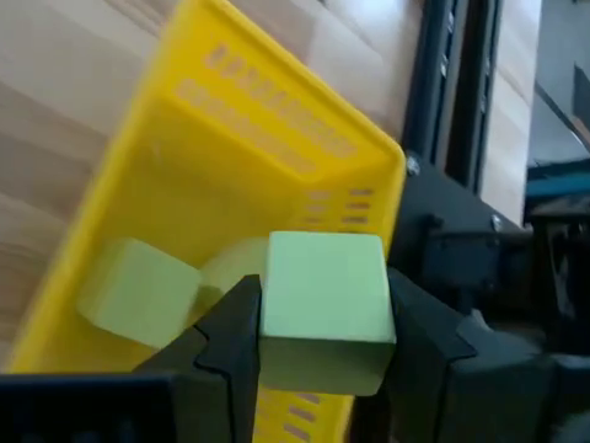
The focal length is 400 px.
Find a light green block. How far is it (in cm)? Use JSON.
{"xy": [327, 324], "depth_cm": 8.3}
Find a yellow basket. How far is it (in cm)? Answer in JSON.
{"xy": [246, 158], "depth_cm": 19.5}
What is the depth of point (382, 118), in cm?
26.6
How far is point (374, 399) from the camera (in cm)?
23.6
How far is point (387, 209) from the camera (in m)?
0.175
